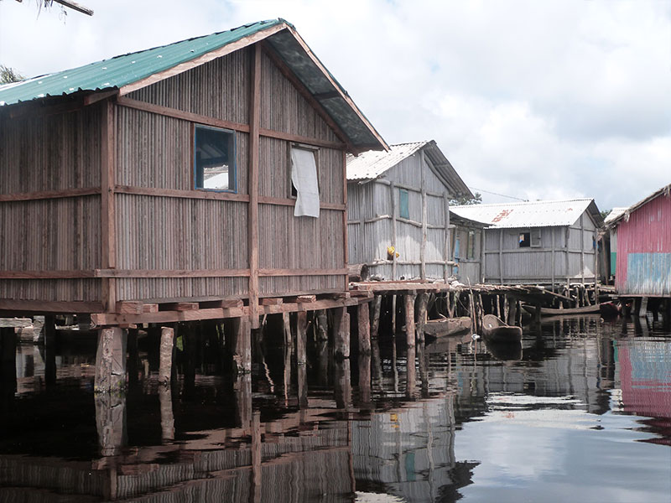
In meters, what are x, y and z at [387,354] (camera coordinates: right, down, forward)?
(1.43, 2.80, 21.53)

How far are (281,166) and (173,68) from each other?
3.65m

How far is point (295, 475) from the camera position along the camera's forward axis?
809 cm

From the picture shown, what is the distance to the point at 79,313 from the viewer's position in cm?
1310

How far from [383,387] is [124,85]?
23.3 ft

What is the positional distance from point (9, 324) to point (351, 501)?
42.8 feet

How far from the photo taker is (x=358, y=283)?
830 inches

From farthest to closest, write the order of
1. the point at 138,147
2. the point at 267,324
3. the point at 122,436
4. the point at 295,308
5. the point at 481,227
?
the point at 481,227
the point at 267,324
the point at 295,308
the point at 138,147
the point at 122,436

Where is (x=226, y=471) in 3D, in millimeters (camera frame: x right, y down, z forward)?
(-1140, 2311, 8281)

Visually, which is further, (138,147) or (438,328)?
(438,328)

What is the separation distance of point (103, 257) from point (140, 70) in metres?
3.15

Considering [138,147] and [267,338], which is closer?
[138,147]

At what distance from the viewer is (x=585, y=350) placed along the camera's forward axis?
21922mm

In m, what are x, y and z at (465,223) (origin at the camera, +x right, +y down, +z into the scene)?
(5.62, -1.22, 34.19)

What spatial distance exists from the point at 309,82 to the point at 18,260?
6.76 m

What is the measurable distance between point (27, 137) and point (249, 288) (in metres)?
4.80

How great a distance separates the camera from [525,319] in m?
39.0

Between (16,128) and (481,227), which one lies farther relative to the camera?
(481,227)

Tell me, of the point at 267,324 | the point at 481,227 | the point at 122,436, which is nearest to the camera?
the point at 122,436

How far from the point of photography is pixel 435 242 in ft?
93.6

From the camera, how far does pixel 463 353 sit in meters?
22.0

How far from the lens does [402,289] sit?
2248 cm

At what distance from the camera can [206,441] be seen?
32.2 ft
